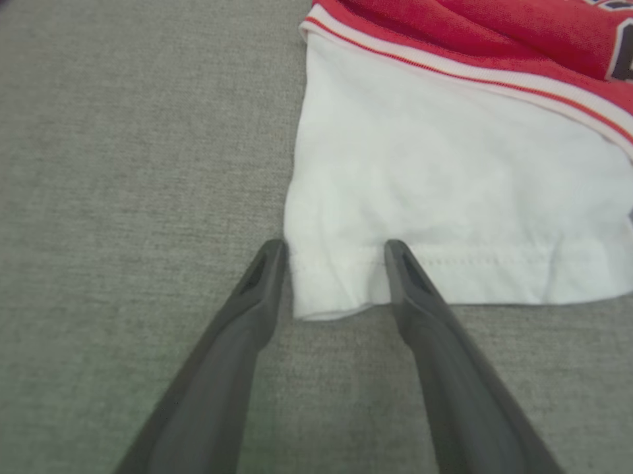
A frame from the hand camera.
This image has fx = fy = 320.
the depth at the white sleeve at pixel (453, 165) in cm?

11.2 centimetres

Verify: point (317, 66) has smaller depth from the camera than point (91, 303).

no

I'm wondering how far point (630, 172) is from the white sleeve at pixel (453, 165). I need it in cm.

6.7 centimetres

